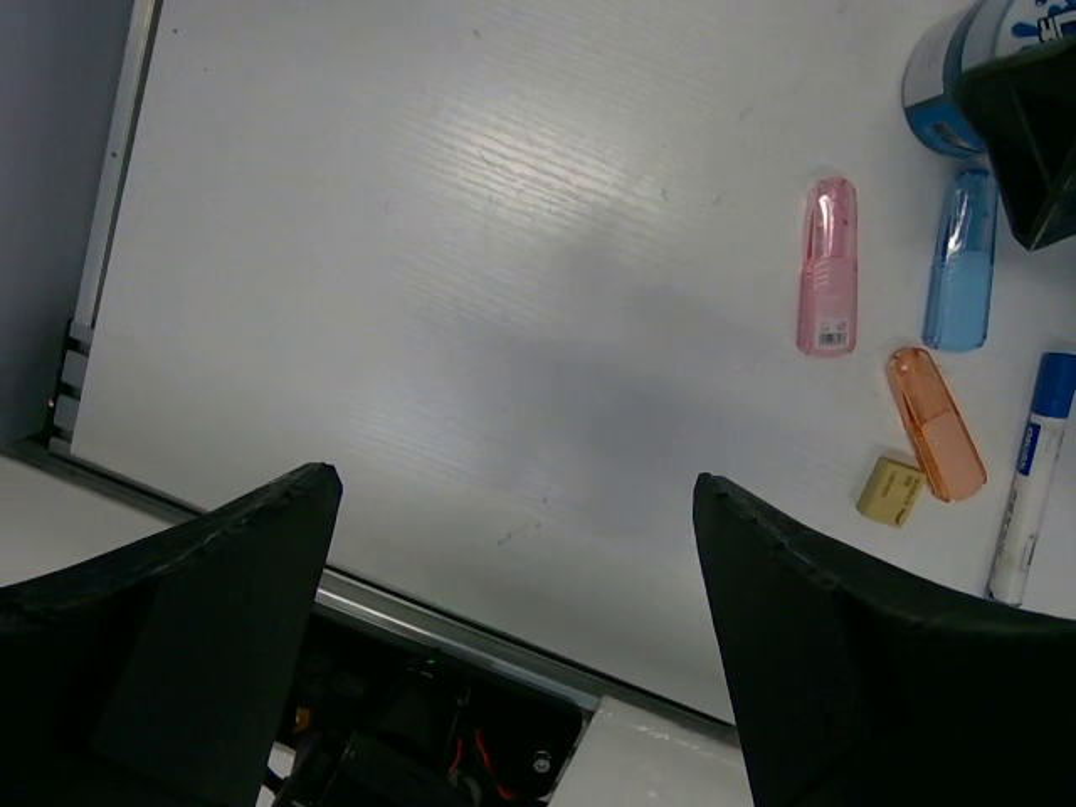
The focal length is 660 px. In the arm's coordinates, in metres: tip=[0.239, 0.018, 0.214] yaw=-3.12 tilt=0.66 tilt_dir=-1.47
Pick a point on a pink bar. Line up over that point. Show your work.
Pink bar: pixel (828, 281)
Spot straight below the gripper: (552, 354)
Error right in the picture: about 0.134 m
Error up in the picture: about 0.040 m
Picture right, in the arm's axes = (cos(yaw), sin(yaw)) = (cos(-3.12), sin(-3.12)) = (-1.000, -0.022)
Picture up, in the arm's axes = (-sin(yaw), cos(yaw)) = (0.022, -1.000)
Move = error right * picture right + error up * picture up = 0.134 * (-1.000, -0.022) + 0.040 * (0.022, -1.000) = (-0.133, -0.043) m
Goal = tip + move = (0.239, 0.018) + (-0.133, -0.043) = (0.106, -0.025) m
Length of the move = sqrt((-0.133)^2 + (-0.043)^2) = 0.140 m
Lined up before the move (within 0.02 m)? 0.140 >= 0.02, so no
